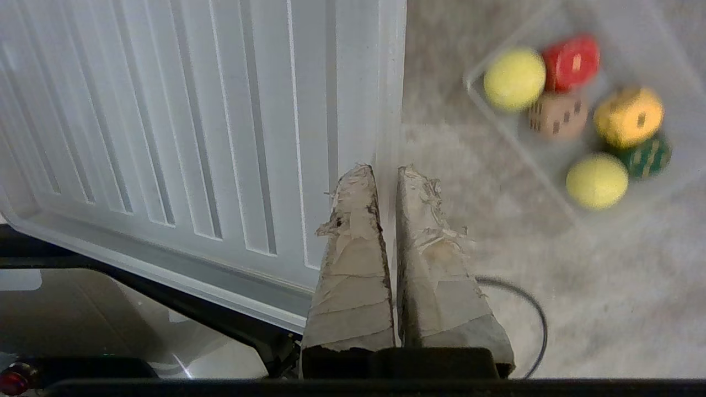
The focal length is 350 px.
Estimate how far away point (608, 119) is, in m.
0.405
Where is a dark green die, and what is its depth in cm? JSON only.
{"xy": [647, 155], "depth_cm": 40.4}
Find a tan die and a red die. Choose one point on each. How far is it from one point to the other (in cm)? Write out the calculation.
Tan die: at (557, 114), depth ≈ 39.2 cm
Red die: at (571, 61), depth ≈ 37.1 cm
Offset in the image plane ≈ 5.2 cm
Depth offset = 39.2 - 37.1 = 2.1 cm
Straight-line distance = √(offset in the image plane² + depth offset²) = √(5.2² + 2.1²) = 5.6 cm
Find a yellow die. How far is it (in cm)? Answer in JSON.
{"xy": [629, 116], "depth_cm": 39.0}
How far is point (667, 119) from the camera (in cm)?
40.9
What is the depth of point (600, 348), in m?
0.590
